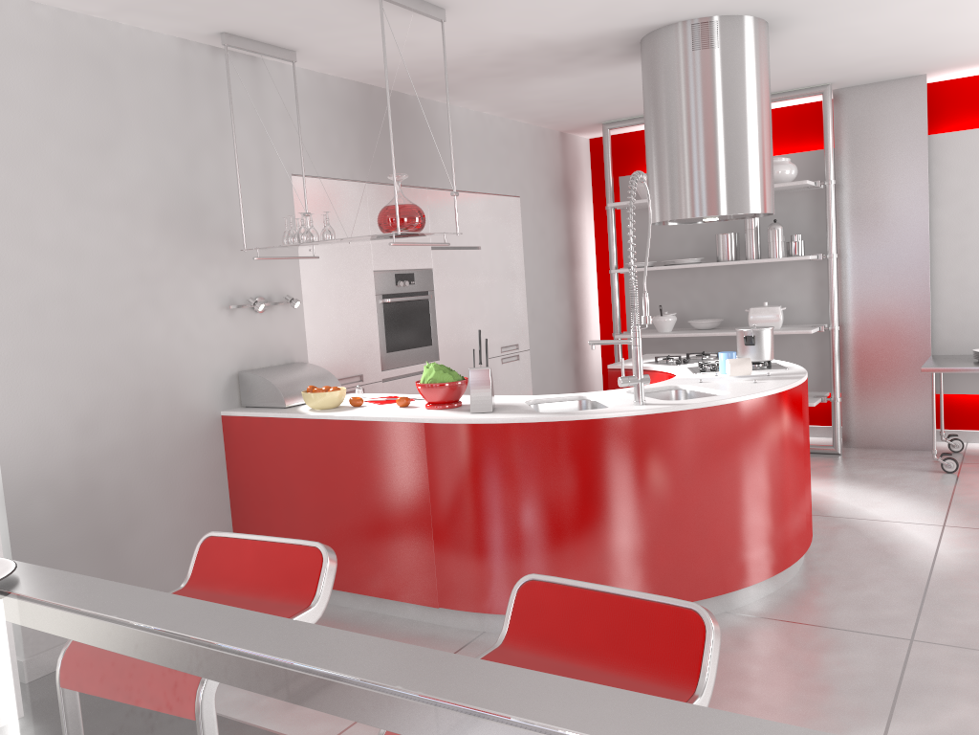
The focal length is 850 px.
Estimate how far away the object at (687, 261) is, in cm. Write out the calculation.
Edge pixels: (667, 262), (703, 260)
Physical size ~ 27.7 cm
Size in pixels = sqrt((703 - 667)**2 + (262 - 260)**2) = 36 px
Depth = focal length * physical size / size in pixels = 850 * 27.7 / 36 = 654.0 cm
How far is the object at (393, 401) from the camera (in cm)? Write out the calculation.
Edge pixels: (365, 399), (413, 401)
Physical size ~ 22.5 cm
Size in pixels = sqrt((413 - 365)**2 + (401 - 399)**2) = 48 px
Depth = focal length * physical size / size in pixels = 850 * 22.5 / 48 = 398.4 cm
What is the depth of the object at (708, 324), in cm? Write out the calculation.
Edge pixels: (688, 323), (722, 321)
Physical size ~ 26.0 cm
Size in pixels = sqrt((722 - 688)**2 + (323 - 321)**2) = 34 px
Depth = focal length * physical size / size in pixels = 850 * 26.0 / 34 = 650.0 cm
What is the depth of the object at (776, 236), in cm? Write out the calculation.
Edge pixels: (774, 218), (776, 258)
Physical size ~ 28.5 cm
Size in pixels = sqrt((776 - 774)**2 + (258 - 218)**2) = 40 px
Depth = focal length * physical size / size in pixels = 850 * 28.5 / 40 = 605.6 cm
